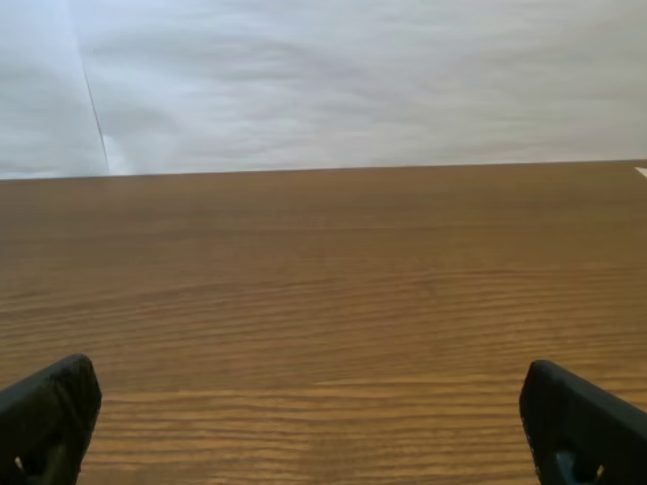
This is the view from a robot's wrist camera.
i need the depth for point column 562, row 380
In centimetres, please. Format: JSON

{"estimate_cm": 8.4}

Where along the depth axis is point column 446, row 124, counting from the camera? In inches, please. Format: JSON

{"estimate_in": 23.8}

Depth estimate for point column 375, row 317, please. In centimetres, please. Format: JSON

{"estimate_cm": 36.8}

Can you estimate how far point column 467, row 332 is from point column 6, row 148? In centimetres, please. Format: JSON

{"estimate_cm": 61.8}

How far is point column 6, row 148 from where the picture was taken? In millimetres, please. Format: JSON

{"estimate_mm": 575}

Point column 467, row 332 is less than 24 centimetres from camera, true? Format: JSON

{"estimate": false}

